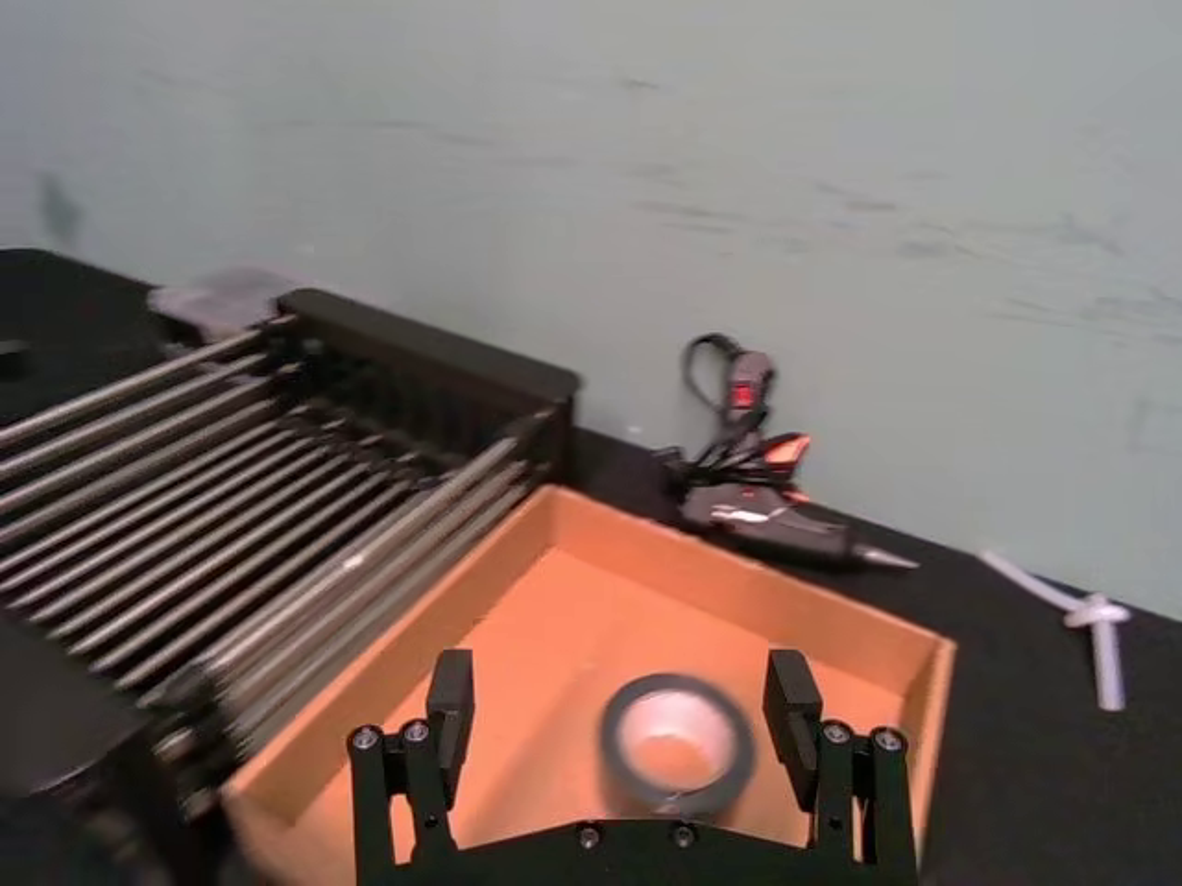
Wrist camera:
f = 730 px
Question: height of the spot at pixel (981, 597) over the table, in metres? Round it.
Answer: about 0.00 meters

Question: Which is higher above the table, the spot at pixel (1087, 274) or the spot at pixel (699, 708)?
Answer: the spot at pixel (1087, 274)

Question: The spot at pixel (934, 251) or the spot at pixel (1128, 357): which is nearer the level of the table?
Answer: the spot at pixel (1128, 357)

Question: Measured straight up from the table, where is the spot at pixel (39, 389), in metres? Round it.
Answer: about 0.00 meters

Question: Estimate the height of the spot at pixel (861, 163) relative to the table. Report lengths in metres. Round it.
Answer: about 0.20 meters

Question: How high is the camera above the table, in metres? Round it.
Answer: about 0.27 meters

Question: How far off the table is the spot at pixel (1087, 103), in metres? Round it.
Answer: about 0.23 meters

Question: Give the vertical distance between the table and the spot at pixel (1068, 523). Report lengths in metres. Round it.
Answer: about 0.04 meters

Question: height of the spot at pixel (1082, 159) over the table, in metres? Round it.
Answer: about 0.21 meters

